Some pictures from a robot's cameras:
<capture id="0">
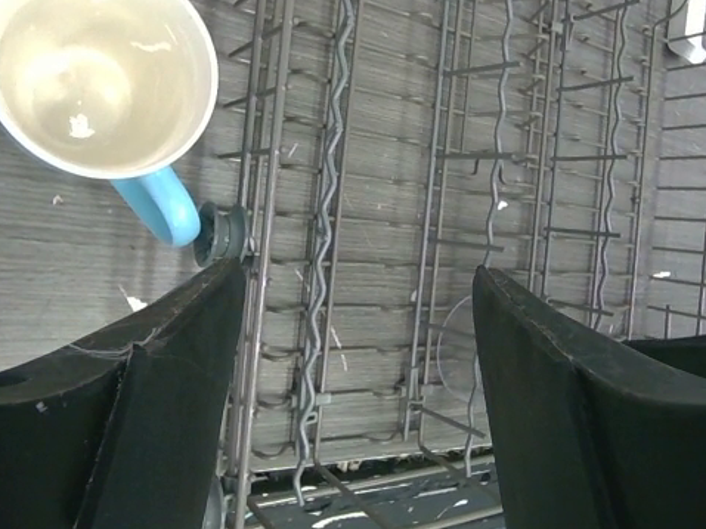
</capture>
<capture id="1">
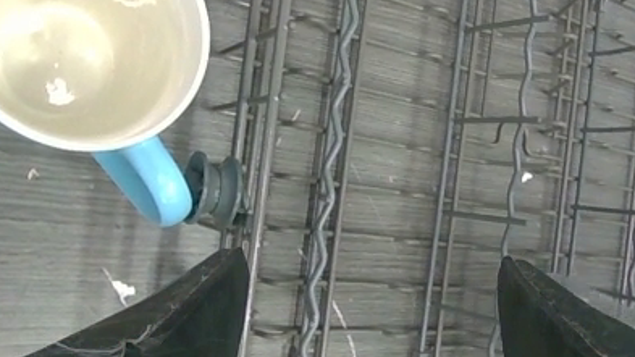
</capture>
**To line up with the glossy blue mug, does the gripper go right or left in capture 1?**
Left.

